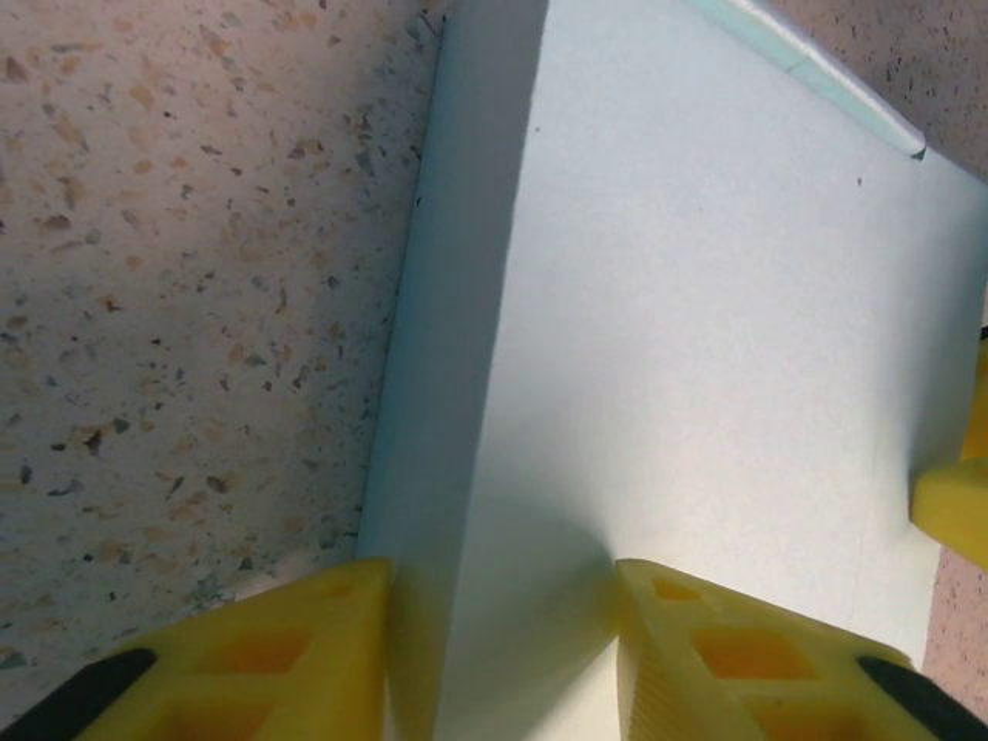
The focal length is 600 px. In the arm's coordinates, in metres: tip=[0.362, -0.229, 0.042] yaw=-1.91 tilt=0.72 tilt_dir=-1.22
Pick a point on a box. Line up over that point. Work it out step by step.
Box: pixel (693, 311)
Going straight down, the gripper lands at: (502, 590)
Offset right in the picture ≈ 0.029 m
Offset up in the picture ≈ 0.043 m
Picture right, in the arm's axes = (cos(yaw), sin(yaw)) = (cos(-1.91), sin(-1.91)) = (-0.333, -0.943)
Picture up, in the arm's axes = (-sin(yaw), cos(yaw)) = (0.943, -0.333)
Move = offset right * picture right + offset up * picture up = 0.029 * (-0.333, -0.943) + 0.043 * (0.943, -0.333) = (0.031, -0.042) m
New position = tip + move = (0.362, -0.229) + (0.031, -0.042) = (0.393, -0.271) m
Length of the move = sqrt(0.031^2 + (-0.042)^2) = 0.052 m
Lined up to begin with (within 0.02 m)? 0.052 >= 0.02, so no
